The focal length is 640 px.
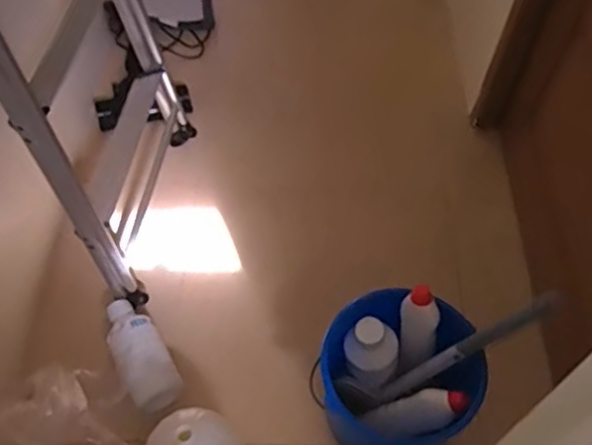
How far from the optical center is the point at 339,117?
1.679 m

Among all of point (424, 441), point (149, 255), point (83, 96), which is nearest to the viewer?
point (424, 441)

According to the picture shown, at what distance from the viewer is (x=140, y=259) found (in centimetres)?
135.6

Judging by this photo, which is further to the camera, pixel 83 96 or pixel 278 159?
pixel 278 159

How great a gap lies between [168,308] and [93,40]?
0.657 m

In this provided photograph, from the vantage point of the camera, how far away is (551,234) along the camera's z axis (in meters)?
1.529

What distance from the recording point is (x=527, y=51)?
1.419 m

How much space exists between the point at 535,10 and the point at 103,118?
39.23 inches

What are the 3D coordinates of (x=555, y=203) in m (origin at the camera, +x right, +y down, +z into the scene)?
(0.612, -0.046, 1.503)

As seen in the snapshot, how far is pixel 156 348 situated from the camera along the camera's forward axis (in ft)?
3.865

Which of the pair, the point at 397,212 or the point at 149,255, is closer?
the point at 149,255

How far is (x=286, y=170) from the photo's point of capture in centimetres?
168.8

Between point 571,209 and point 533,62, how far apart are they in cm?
34.7

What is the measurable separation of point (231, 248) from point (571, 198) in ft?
2.583

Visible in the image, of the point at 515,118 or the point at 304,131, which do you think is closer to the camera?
the point at 515,118

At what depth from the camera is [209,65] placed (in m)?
1.739

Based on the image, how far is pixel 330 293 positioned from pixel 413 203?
1.077 feet

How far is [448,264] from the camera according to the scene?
157.3 cm

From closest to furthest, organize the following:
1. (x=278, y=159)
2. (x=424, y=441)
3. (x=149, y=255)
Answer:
(x=424, y=441) → (x=149, y=255) → (x=278, y=159)

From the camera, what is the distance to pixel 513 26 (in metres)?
1.422

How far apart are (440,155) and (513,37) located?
33.4cm

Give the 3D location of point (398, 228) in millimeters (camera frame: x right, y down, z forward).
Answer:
(260, 16, 1624)

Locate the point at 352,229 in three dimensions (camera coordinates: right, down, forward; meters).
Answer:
(0.145, 0.019, 1.636)
